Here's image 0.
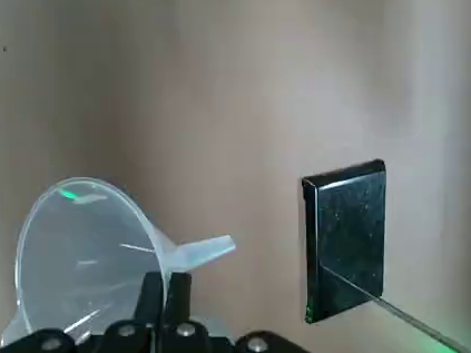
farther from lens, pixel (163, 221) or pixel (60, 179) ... Pixel (163, 221).
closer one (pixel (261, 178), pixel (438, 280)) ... Pixel (261, 178).
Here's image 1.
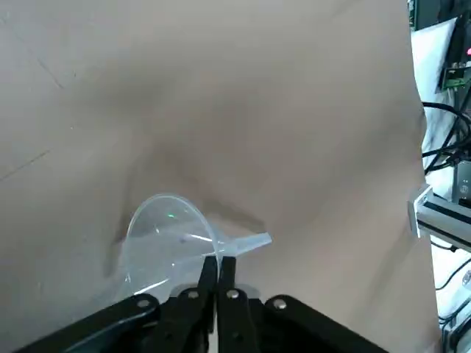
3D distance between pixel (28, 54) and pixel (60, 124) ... 3.8 centimetres.
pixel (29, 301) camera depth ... 18.8 centimetres.
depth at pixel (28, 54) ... 14.7 centimetres.
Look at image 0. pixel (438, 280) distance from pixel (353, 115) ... 34.8 centimetres.
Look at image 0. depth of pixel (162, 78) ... 43.7 centimetres.
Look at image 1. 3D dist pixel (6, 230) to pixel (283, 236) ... 22.3 centimetres.
